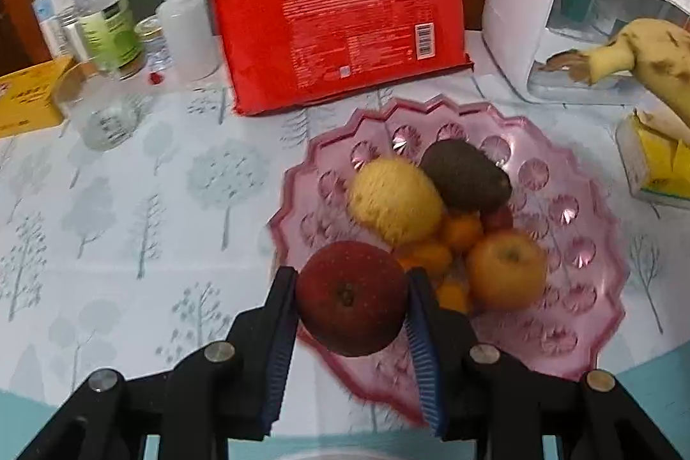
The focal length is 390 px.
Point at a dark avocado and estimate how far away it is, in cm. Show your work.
Location: (466, 176)
Edges: (440, 139), (495, 215)
Apparent size = sqrt((495 - 440)^2 + (215 - 139)^2) = 94 px
Physical size ≈ 7.7 cm
Depth = focal length * physical size / apparent size = 390 * 7.7 / 94 = 31.9 cm
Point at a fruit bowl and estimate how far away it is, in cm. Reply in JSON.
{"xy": [591, 310], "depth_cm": 24.0}
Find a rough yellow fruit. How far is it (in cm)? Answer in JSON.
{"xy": [395, 201], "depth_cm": 27.4}
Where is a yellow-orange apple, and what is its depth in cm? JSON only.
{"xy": [508, 269], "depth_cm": 25.8}
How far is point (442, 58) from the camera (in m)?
0.443
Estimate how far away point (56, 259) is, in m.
0.317
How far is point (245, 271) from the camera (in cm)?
32.2
